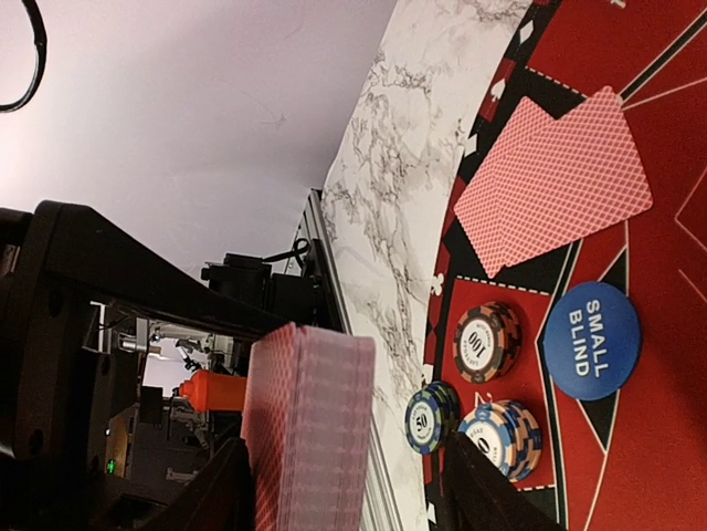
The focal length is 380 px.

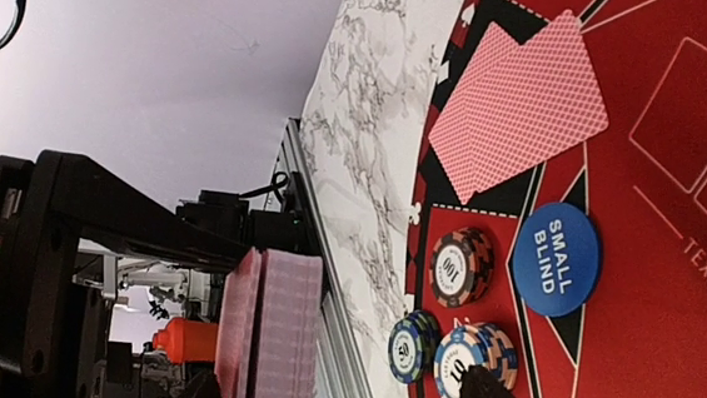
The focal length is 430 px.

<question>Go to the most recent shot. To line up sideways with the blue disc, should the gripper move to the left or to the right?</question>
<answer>right</answer>
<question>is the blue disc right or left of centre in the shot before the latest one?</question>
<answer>right</answer>
